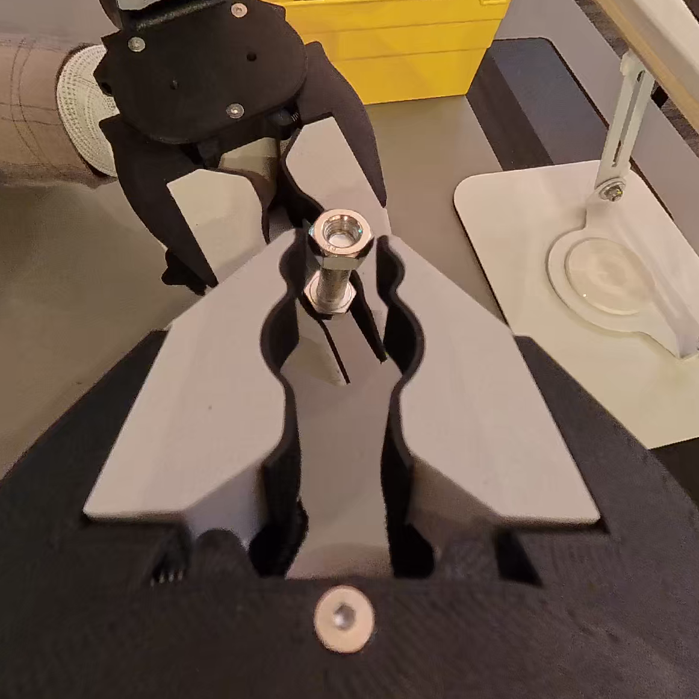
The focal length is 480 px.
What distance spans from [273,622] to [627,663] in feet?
0.11

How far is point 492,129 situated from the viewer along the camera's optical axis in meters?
0.41

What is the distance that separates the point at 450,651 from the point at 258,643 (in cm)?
1.9

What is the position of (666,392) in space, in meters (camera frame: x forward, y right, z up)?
(0.317, 0.200, -0.024)

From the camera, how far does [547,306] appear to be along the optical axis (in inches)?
13.21

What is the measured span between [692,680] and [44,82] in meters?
0.31

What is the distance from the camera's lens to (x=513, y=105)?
1.400ft

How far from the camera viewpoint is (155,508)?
0.219 ft

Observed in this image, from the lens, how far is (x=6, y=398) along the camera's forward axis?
0.28 metres

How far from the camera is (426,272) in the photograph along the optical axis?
0.368 feet

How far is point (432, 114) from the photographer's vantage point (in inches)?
16.29

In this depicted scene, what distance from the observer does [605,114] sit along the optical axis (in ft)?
1.42

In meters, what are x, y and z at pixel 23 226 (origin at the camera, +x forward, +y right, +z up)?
(0.332, -0.232, 0.089)

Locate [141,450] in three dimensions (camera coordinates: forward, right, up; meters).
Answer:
(0.073, -0.031, -0.014)

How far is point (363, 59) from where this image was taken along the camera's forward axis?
1.188ft
